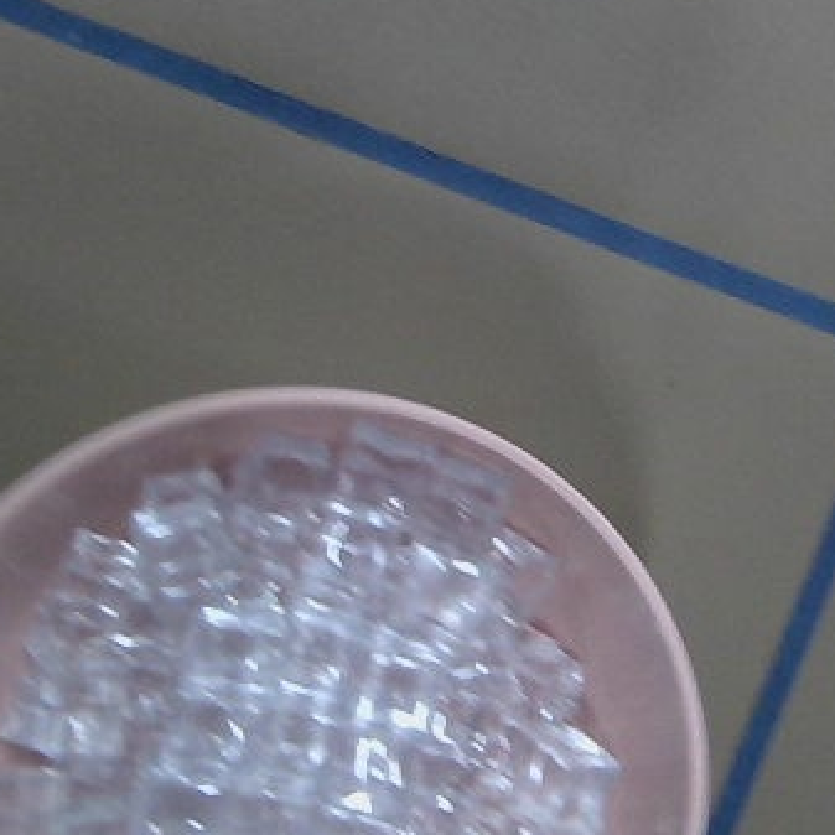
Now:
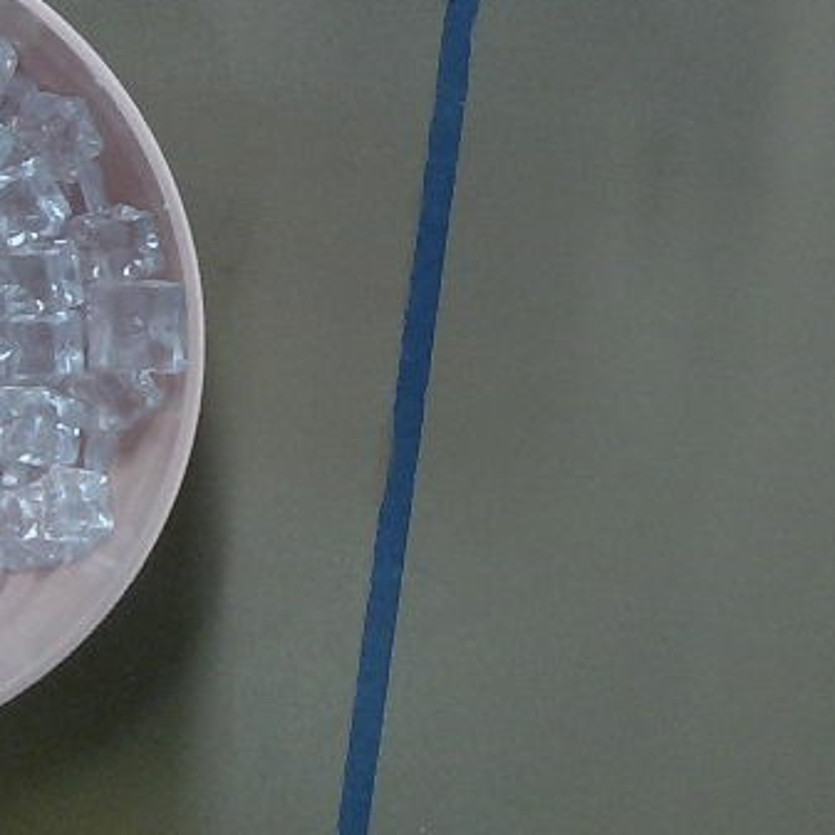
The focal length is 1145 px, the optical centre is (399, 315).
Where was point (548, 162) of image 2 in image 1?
out of view
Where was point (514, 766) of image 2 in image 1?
out of view
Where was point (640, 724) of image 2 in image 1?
out of view
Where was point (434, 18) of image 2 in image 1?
[830, 490]
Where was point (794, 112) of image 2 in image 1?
out of view
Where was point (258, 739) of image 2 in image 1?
out of view
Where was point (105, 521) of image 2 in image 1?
out of view
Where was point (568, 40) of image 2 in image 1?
out of view
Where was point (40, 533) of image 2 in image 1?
out of view
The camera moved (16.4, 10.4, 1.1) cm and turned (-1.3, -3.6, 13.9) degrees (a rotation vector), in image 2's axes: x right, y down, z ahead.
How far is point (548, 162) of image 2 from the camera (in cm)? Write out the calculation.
In image 1: out of view, so can't triangulate
Depth ≈ 36.2 cm
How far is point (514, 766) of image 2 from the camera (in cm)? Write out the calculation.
In image 1: out of view, so can't triangulate
Depth ≈ 37.2 cm
